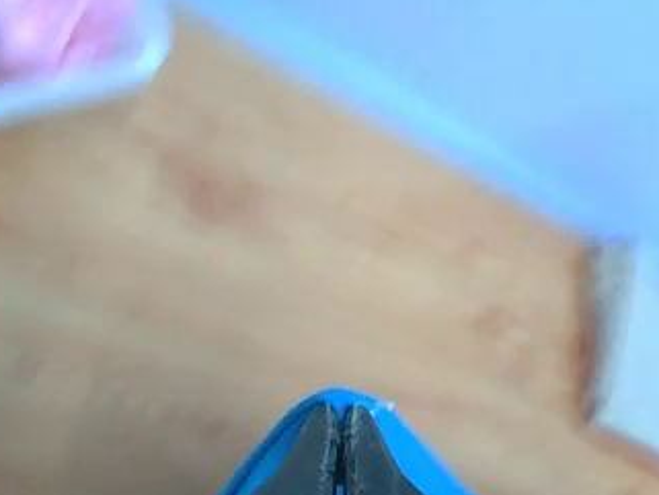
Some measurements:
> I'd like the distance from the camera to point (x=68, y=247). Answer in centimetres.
about 53.4 centimetres
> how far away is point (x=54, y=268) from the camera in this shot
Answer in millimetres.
about 523 millimetres
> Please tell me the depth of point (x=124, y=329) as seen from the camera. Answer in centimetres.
about 53.6 centimetres
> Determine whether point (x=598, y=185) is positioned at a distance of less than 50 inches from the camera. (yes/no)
yes
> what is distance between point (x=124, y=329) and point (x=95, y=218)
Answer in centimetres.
about 7.9 centimetres
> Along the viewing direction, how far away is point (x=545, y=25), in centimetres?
about 67.4 centimetres
